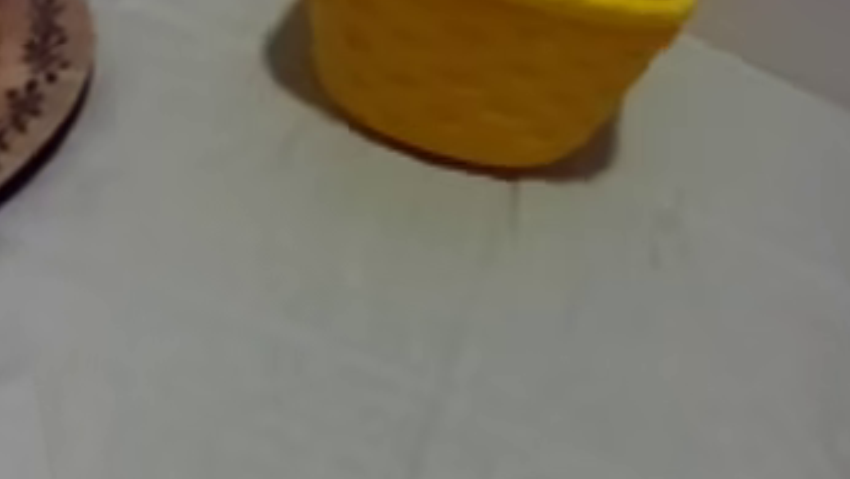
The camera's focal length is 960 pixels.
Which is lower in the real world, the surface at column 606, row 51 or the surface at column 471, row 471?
the surface at column 471, row 471
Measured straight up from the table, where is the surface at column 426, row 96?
3.5 centimetres
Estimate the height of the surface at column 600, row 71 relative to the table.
7.2 centimetres
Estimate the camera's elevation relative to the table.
25.8 centimetres
